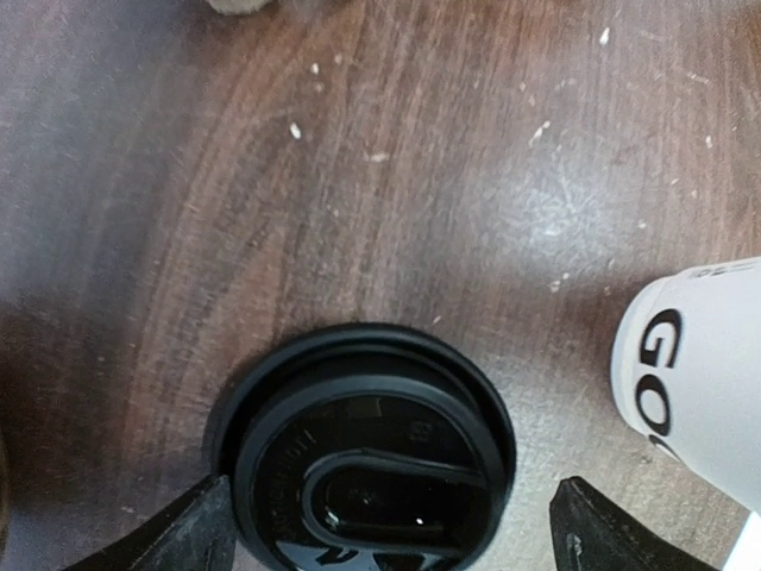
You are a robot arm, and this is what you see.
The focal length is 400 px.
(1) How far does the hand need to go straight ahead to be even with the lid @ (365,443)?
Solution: The along-axis distance from the fingertips to the lid @ (365,443) works out to 0.8 centimeters.
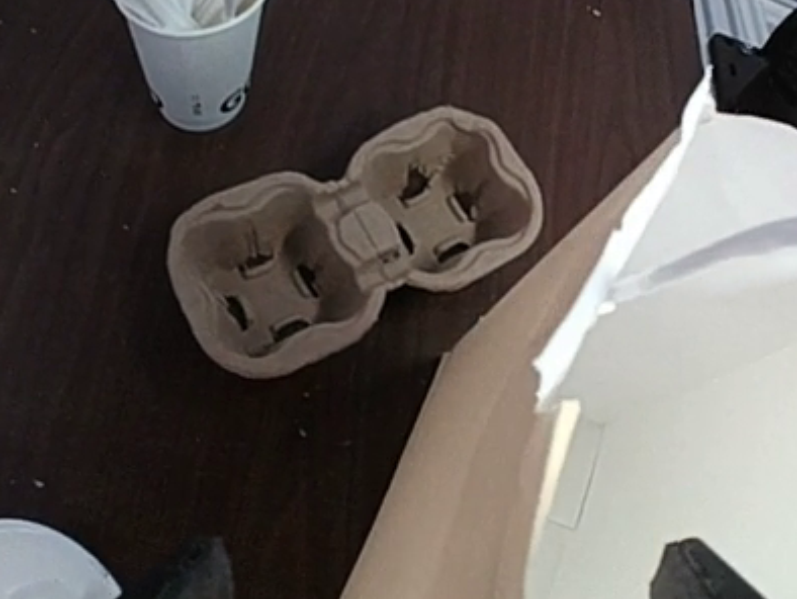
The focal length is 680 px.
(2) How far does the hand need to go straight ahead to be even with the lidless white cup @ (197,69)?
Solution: The along-axis distance from the fingertips to the lidless white cup @ (197,69) works out to 29.6 centimeters.
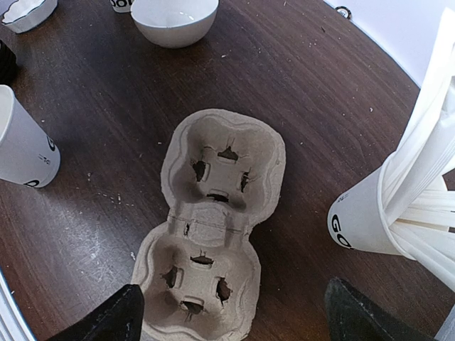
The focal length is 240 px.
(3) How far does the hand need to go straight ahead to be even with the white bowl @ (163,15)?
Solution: The along-axis distance from the fingertips to the white bowl @ (163,15) works out to 30.4 centimeters.
